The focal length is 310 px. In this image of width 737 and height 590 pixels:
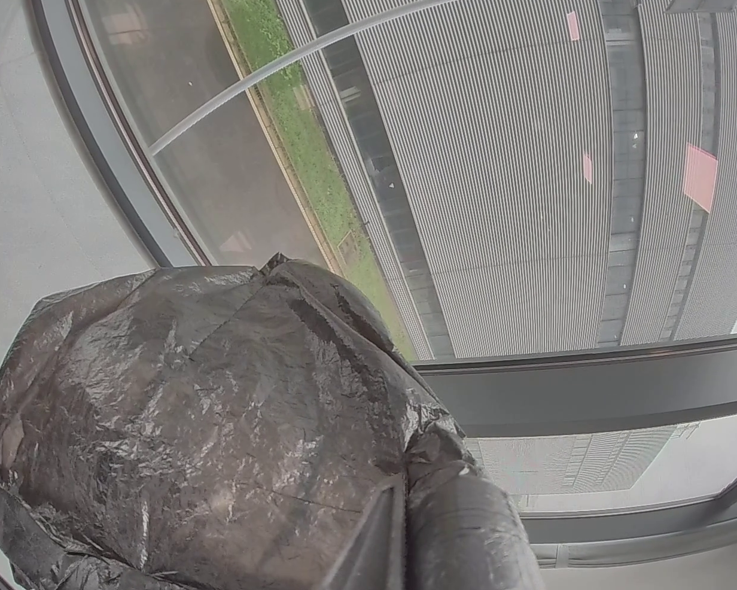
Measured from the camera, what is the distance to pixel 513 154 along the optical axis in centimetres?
42.2

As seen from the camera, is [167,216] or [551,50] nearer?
[551,50]

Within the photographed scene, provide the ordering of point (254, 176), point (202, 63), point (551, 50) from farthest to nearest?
point (254, 176) > point (202, 63) > point (551, 50)

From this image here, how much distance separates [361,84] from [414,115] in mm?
98

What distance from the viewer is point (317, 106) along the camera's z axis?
483 mm

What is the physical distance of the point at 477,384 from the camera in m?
0.615

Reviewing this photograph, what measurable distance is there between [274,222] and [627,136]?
28.06 inches

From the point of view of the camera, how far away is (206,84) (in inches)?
17.54

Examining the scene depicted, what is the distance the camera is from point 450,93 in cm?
37.2

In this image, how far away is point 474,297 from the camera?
578mm

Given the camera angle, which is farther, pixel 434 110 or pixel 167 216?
pixel 167 216

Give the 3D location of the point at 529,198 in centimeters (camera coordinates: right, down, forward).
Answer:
(26.1, -16.3, 46.1)

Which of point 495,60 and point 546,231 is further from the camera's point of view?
point 546,231

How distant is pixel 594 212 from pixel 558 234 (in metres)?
0.100

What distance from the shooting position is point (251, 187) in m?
0.577

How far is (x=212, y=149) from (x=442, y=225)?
441 millimetres

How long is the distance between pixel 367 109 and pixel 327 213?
0.204 meters

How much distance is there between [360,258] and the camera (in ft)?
1.975

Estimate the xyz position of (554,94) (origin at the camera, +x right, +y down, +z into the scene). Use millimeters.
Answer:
(260, -300, 362)

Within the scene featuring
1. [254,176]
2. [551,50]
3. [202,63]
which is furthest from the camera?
[254,176]

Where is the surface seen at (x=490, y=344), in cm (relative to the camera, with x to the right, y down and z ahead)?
(26.1, 10.6, 62.9)

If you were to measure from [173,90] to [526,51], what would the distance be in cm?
56.8

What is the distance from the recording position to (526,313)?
57.6 centimetres
